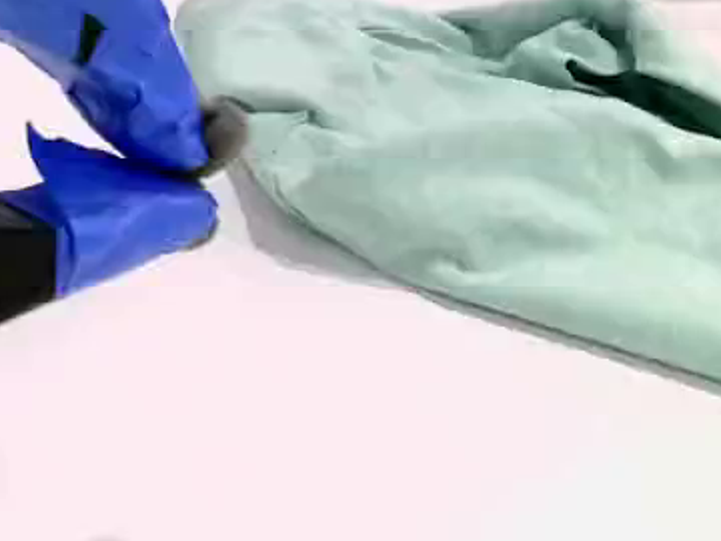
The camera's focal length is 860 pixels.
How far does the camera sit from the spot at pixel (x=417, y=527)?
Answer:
15.6 cm
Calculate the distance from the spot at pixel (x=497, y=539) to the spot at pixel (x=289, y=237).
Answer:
11.3 cm
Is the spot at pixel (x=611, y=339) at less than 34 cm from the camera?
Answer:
Yes
